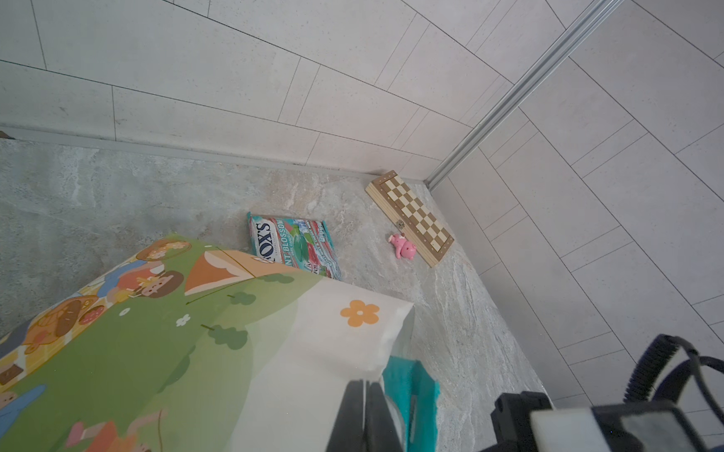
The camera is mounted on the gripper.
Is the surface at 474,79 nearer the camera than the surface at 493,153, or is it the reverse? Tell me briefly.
the surface at 474,79
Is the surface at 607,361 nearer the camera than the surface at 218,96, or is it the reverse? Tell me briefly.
the surface at 218,96
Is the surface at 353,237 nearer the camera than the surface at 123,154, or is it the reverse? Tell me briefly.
the surface at 123,154
